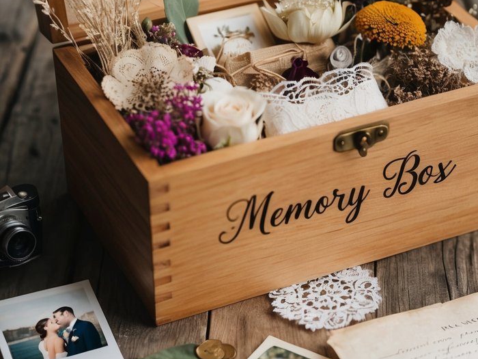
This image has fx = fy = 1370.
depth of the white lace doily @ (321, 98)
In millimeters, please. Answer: 1010
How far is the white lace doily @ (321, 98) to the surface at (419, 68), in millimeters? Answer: 87
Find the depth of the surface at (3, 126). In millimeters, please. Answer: 1234
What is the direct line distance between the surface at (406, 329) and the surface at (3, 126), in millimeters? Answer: 441
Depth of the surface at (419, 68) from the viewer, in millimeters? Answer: 1046
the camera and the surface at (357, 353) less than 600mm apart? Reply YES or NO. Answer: NO
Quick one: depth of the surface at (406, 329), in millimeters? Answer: 994
